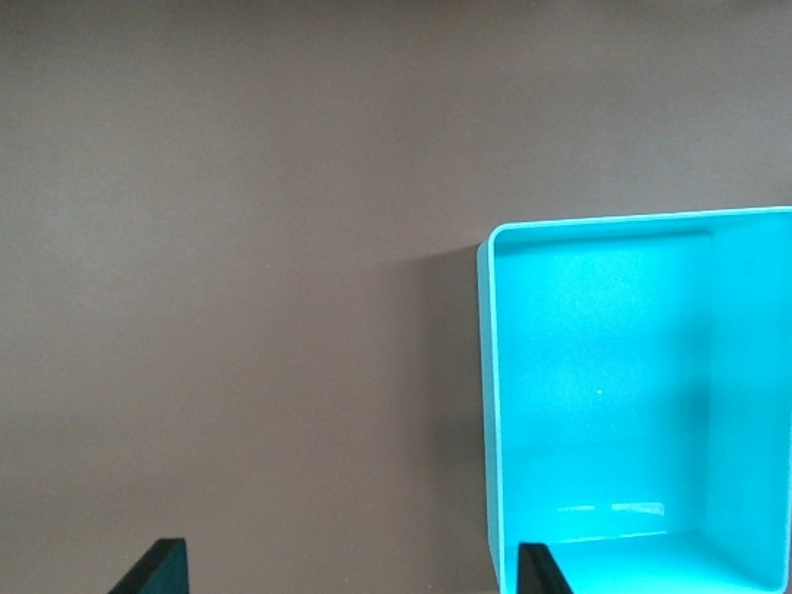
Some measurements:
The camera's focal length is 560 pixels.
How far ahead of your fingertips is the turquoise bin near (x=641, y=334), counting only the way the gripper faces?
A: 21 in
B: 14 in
B
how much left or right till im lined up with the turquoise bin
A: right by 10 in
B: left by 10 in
A
